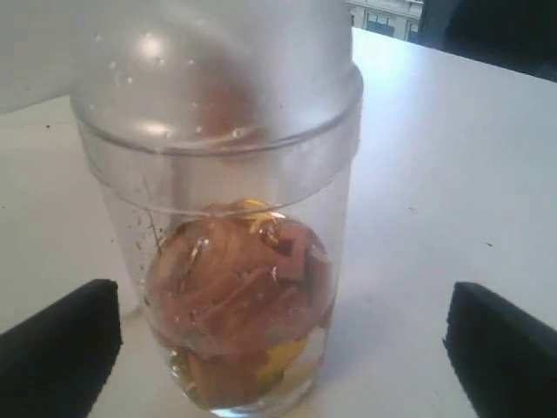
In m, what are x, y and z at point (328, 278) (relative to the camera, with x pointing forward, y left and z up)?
(0.263, -0.032, -0.054)

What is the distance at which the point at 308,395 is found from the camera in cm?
21.0

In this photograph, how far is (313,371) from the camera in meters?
0.214

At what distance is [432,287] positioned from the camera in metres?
0.262

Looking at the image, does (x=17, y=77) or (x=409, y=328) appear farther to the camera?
(x=17, y=77)

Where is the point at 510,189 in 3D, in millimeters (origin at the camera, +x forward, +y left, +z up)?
(340, -184, 0)

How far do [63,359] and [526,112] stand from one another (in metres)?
0.478

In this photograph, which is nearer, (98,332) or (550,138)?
(98,332)

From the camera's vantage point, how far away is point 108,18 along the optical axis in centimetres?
49.8

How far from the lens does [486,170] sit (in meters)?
0.362

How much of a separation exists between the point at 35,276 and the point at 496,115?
1.419 feet

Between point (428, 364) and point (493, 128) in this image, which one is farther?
point (493, 128)

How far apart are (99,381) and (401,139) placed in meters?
0.353

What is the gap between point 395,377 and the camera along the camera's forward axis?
0.216 metres

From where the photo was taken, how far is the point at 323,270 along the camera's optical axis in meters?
0.267

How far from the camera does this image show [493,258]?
0.281 metres

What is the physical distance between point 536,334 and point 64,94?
53.0 centimetres
